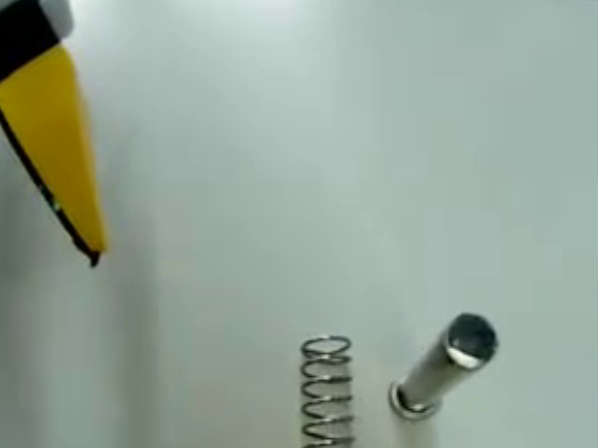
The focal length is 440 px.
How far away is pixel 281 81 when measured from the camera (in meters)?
0.213

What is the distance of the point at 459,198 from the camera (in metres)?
0.169

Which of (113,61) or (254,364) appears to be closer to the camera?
(254,364)

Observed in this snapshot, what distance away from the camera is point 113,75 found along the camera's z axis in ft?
0.753

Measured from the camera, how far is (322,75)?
8.47 inches

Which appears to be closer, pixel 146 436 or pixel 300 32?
pixel 146 436

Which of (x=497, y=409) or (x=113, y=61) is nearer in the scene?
(x=497, y=409)

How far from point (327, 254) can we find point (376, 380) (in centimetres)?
4.9

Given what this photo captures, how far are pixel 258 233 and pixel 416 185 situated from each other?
0.066m

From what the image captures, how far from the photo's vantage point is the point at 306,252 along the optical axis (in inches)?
6.24

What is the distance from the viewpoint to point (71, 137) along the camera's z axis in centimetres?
8.5

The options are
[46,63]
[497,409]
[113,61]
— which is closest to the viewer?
[46,63]

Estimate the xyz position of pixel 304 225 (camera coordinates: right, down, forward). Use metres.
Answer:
(0.002, 0.000, 0.165)

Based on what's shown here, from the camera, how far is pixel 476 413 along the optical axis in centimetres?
12.2

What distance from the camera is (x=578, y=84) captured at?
0.215 m

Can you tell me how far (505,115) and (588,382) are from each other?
0.438ft

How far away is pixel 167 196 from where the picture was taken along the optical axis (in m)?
0.176

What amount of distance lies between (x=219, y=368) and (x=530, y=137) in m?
0.173

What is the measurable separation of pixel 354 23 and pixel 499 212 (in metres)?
0.149

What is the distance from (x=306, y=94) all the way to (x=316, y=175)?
2.06 inches

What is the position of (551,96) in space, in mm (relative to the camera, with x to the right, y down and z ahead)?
(138, -74, 207)

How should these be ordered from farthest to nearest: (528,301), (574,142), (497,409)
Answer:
(574,142) → (528,301) → (497,409)

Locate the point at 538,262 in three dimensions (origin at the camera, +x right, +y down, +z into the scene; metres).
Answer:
(0.093, 0.013, 0.152)
